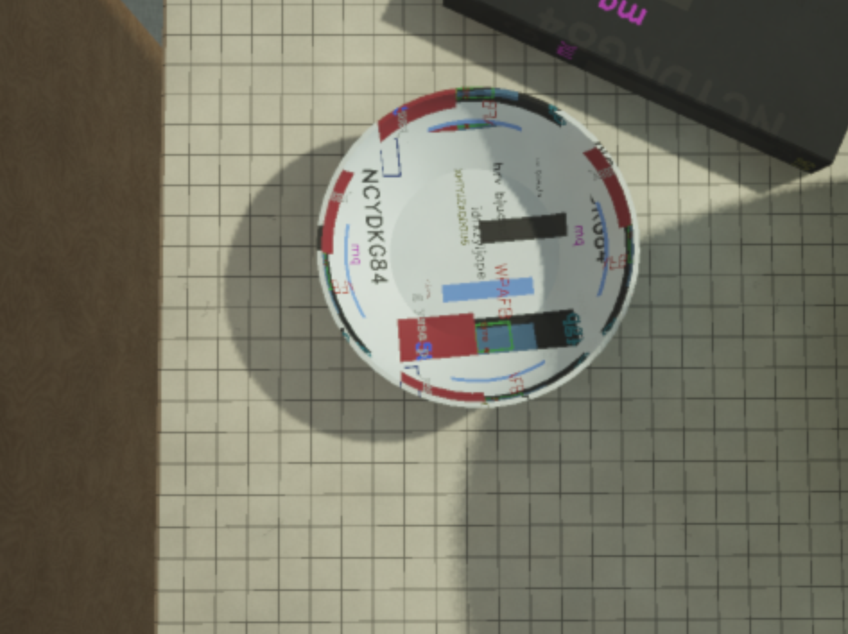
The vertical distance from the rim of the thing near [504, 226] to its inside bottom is 0.03 meters.
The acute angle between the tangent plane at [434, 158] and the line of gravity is 54 deg.
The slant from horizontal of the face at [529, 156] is 39 deg.
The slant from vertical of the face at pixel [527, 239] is 90 deg.
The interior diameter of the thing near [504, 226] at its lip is 0.11 meters.
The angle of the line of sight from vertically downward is 2 deg.
